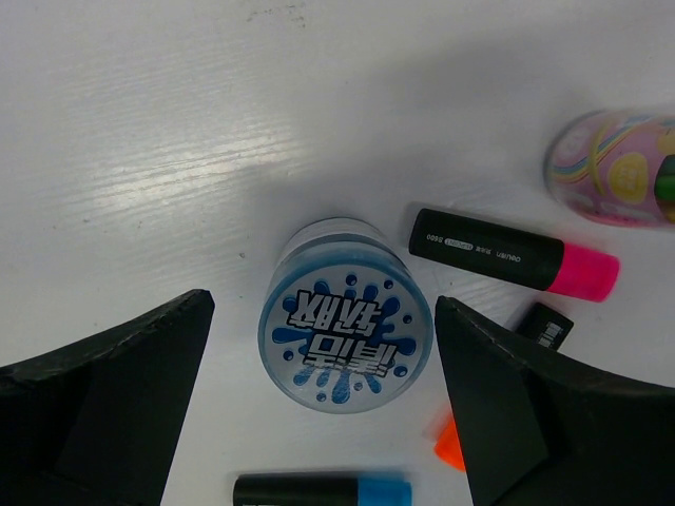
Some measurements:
What's the distance from my viewpoint to pixel <80, 290>? Roughly is fine. Reply in plain English.
Answer: Close to 213 mm.
Can you measure pixel <271, 392> to pixel <177, 82>? Roughly is fine. Reply in plain English.
Answer: approx 167 mm
Depth to pixel <479, 31>, please. Roughly is fine. Reply in plain English.
Answer: 188 mm from the camera.
Checking: how far is pixel <177, 82> from my camera right now? Roughly is fine. Reply in plain English.
Answer: Looks like 189 mm.
Distance between pixel <80, 290> and pixel <538, 267> please
Roughly is fine. Reply in plain English.
Answer: Estimated: 233 mm.
I need to know if pixel <387, 30> is closer than 240 mm to the camera.
Answer: Yes.
Depth-wise, pixel <384, 422> or pixel <538, 267>: which comes first? Reply in plain English.
Answer: Closer: pixel <538, 267>
Please report the distance between the lens and pixel <271, 392>. Roughly is fine. Reply in plain English.
Answer: It's about 234 mm away.
